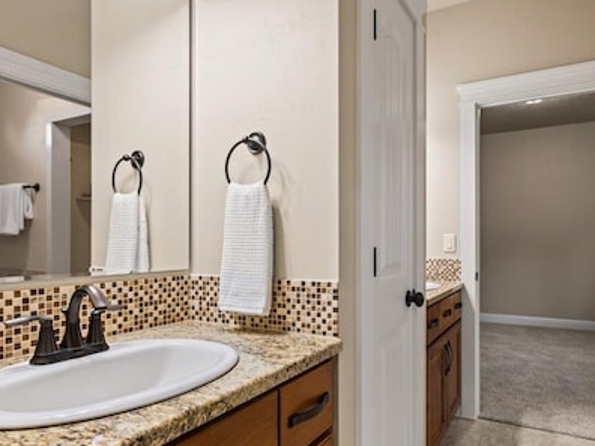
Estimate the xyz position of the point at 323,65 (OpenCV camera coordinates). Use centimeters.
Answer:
(8, -43, 121)

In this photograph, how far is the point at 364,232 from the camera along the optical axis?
1289mm

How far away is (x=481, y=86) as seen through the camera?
285 centimetres

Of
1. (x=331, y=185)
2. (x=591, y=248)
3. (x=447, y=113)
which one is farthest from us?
(x=591, y=248)

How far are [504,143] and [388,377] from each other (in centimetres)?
513

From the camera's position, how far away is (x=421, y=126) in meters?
1.83

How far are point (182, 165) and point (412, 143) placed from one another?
92 centimetres

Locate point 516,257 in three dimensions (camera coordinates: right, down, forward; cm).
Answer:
(296, 47, 557)

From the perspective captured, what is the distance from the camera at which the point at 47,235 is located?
3.87ft

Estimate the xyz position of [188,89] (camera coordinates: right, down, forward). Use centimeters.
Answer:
(-35, -44, 148)

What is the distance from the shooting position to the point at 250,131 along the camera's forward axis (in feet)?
4.43

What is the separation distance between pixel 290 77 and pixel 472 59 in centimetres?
223

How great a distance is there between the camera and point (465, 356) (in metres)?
2.71

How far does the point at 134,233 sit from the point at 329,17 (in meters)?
0.85

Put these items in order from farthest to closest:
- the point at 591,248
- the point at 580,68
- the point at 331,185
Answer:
the point at 591,248 → the point at 580,68 → the point at 331,185

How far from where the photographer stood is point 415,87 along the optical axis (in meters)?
1.80

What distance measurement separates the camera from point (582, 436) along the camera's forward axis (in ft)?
7.52

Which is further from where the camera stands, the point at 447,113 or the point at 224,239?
the point at 447,113

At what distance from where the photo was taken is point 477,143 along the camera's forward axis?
2835mm

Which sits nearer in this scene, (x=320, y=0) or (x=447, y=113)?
(x=320, y=0)

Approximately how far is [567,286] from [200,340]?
5469mm

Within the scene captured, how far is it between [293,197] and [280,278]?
24 centimetres

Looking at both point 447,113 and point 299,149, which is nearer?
point 299,149
